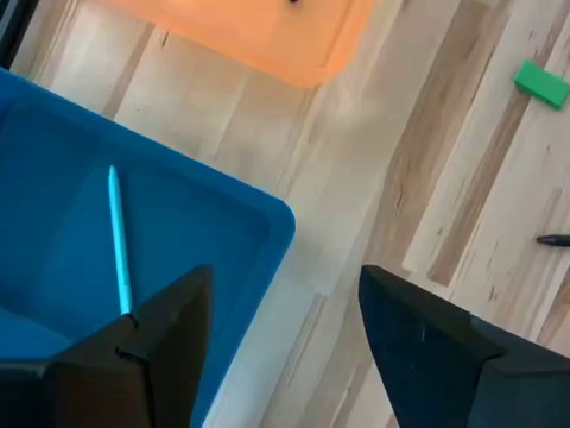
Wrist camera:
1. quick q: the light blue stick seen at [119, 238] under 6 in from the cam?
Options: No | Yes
No
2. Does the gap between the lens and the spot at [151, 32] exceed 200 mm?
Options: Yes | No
Yes
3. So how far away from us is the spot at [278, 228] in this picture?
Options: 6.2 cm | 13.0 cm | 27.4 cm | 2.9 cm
27.4 cm
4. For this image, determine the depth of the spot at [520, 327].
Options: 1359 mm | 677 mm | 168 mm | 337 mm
337 mm
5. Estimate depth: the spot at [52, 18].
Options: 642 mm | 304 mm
304 mm
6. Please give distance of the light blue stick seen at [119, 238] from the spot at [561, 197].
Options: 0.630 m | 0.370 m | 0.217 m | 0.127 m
0.370 m
